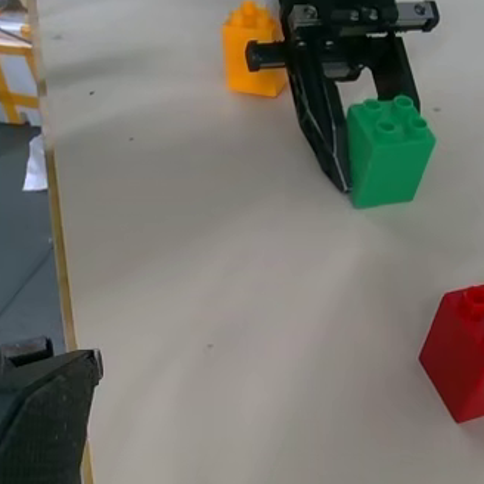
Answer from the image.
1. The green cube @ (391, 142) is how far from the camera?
The depth is 250 mm.
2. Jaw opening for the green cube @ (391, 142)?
The green cube @ (391, 142): about 36 mm.
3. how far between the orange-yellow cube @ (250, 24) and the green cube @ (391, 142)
~121 mm
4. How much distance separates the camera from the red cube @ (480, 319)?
Close to 189 mm.
